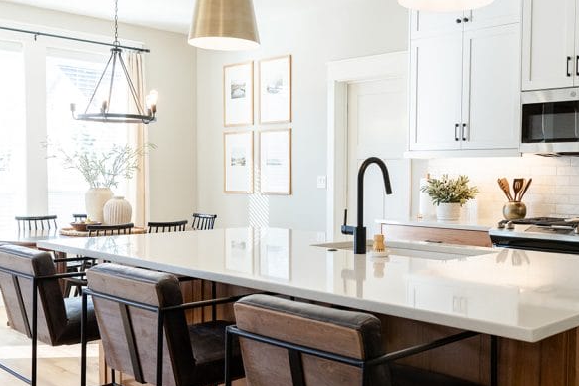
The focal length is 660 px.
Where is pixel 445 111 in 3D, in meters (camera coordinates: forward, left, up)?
(4.77, -1.15, 0.60)

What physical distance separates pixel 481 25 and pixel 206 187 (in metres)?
3.92

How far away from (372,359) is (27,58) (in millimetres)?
5809

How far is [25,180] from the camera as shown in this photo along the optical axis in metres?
6.41

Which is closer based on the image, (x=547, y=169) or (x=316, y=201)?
(x=547, y=169)

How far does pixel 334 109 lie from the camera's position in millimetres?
5891

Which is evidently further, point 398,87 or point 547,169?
point 398,87

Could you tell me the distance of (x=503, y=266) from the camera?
7.31 feet

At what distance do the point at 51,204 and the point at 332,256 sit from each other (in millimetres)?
4732

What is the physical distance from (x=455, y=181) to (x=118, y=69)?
3.90 metres

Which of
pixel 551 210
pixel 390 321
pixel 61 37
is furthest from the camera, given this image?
pixel 61 37

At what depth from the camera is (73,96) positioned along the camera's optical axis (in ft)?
22.1

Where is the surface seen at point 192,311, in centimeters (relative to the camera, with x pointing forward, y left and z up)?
(291, 42, -52)

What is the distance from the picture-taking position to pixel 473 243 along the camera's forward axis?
4.35 meters

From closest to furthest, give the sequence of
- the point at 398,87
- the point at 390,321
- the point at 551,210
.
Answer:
the point at 390,321
the point at 551,210
the point at 398,87

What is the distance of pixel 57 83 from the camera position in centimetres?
664

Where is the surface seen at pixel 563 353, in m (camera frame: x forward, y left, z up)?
(1.58, -0.69, -0.40)

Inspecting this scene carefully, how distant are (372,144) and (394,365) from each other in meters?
3.93

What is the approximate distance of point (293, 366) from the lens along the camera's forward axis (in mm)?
1600

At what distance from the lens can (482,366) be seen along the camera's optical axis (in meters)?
1.81

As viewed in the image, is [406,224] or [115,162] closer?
[406,224]

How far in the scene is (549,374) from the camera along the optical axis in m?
1.61

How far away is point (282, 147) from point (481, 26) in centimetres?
254
